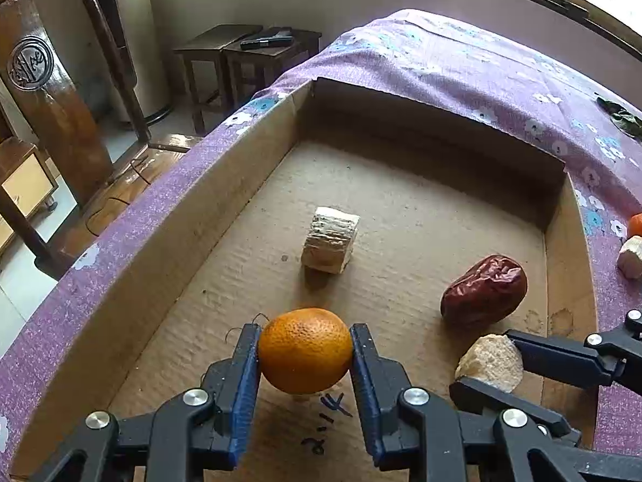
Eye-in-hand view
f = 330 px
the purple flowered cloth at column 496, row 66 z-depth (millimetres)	386
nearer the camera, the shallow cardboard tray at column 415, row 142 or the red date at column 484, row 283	red date
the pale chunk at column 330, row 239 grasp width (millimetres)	21
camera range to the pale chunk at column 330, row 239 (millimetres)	146
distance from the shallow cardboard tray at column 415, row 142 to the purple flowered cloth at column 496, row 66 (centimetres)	32
